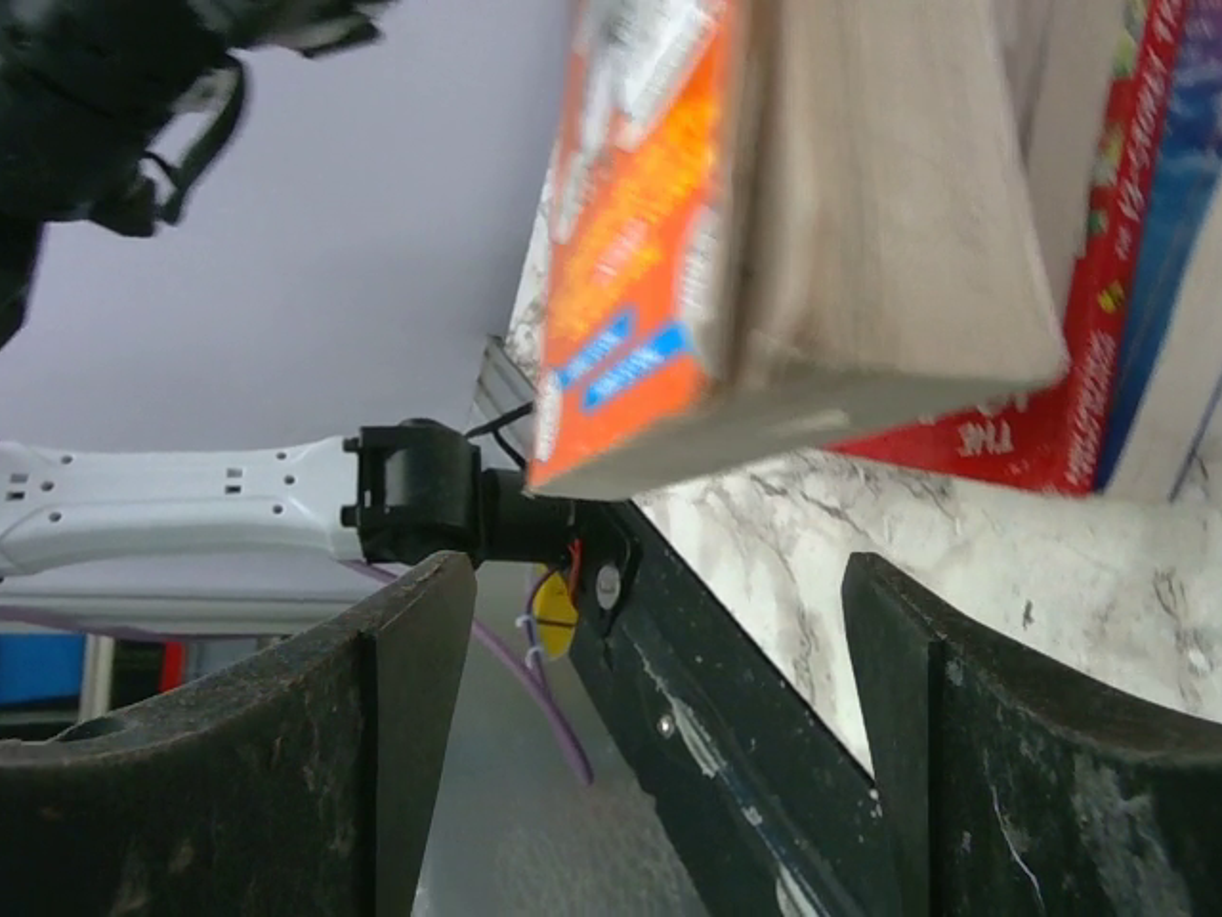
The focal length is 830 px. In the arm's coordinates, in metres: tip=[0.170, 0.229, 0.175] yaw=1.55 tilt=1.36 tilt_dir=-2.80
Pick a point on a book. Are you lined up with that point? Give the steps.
Book: at (800, 295)
Where the gripper would land if lowered straight down: (1162, 608)
Gap right in the image ≈ 0.059 m, after correcting for the viewing angle (in raw pixels, the point is left of the landing spot)
Gap up in the image ≈ 0.024 m
Image right, in the arm's axes = (cos(yaw), sin(yaw)) = (cos(1.55), sin(1.55)) = (0.021, 1.000)
Image up, in the arm's axes = (-sin(yaw), cos(yaw)) = (-1.000, 0.021)
Move = gap right × image right + gap up × image up = 0.059 × (0.021, 1.000) + 0.024 × (-1.000, 0.021) = (-0.023, 0.060) m
Goal = tip + move = (0.170, 0.229) + (-0.023, 0.060) = (0.147, 0.289) m
Length of the move = √((-0.023)² + 0.060²) = 0.064 m
Lined up (within 0.02 m)? 0.064 ≥ 0.02, so no
